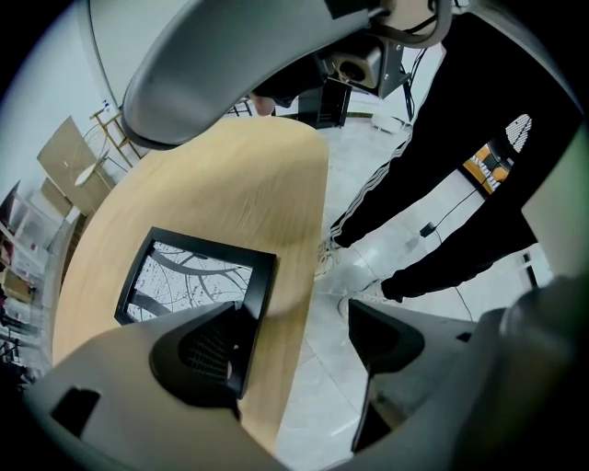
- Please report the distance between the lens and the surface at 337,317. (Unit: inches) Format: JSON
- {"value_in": 18}
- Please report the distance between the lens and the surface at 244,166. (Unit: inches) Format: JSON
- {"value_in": 7}
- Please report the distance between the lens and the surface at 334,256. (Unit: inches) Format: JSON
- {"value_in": 20}
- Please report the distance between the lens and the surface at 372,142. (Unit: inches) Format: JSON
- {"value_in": 46}
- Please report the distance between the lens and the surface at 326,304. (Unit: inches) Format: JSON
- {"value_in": 19}
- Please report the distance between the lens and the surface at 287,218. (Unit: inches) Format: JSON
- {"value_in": 5}
